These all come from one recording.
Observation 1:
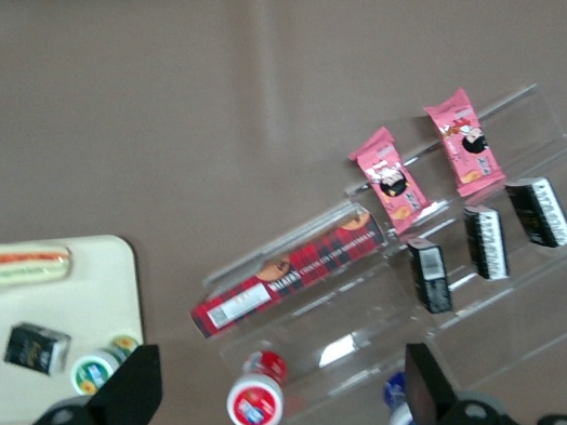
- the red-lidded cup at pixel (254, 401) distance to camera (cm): 42.8
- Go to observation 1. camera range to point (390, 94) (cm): 55.9
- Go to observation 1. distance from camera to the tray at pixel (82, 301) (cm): 62.0
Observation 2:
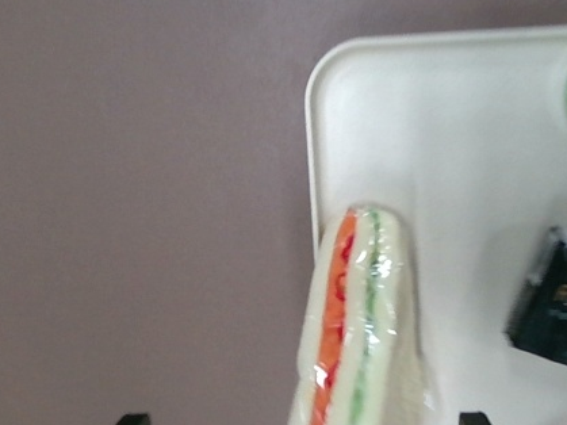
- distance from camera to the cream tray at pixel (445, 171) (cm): 29.9
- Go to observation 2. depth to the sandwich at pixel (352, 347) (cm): 28.0
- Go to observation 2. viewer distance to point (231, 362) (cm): 35.2
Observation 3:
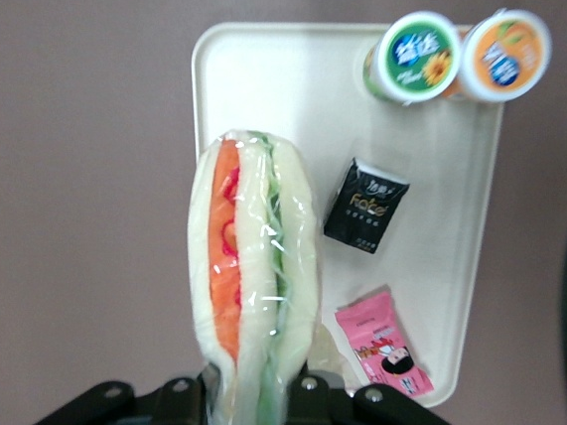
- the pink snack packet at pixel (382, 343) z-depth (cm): 36.1
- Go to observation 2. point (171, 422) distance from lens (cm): 37.1
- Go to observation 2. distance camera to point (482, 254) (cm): 30.4
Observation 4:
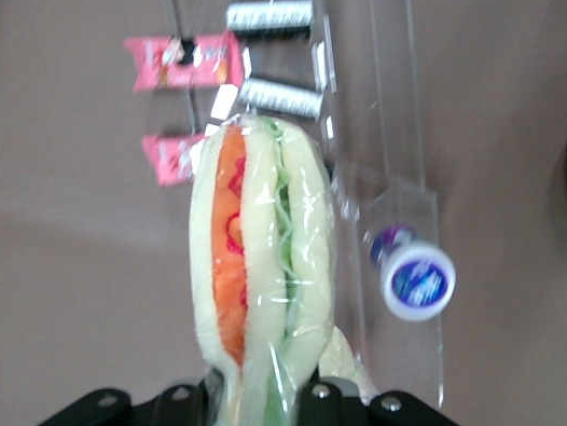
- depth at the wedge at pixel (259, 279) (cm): 13.0
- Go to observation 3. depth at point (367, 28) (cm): 32.1
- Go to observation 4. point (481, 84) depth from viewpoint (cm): 49.6
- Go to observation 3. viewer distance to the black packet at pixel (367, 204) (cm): 33.3
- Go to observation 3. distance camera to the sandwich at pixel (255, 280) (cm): 12.6
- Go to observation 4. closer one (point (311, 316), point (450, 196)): point (311, 316)
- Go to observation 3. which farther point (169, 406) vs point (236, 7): point (236, 7)
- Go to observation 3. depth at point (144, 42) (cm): 33.6
